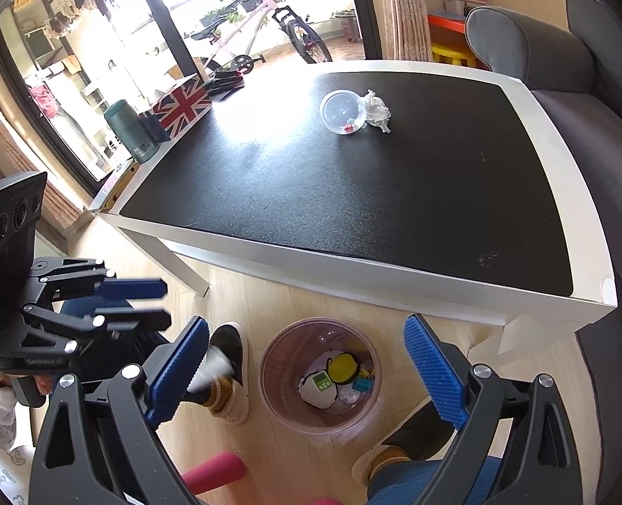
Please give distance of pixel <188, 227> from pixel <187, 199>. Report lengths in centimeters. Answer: about 5.7 cm
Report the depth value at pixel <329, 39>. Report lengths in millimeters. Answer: about 2089 mm
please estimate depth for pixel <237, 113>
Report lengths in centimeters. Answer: about 44.7 cm
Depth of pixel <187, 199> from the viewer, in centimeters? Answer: about 32.4 cm
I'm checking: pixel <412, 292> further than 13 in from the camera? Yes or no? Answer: no
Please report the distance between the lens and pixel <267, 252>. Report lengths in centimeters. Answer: about 25.8 cm
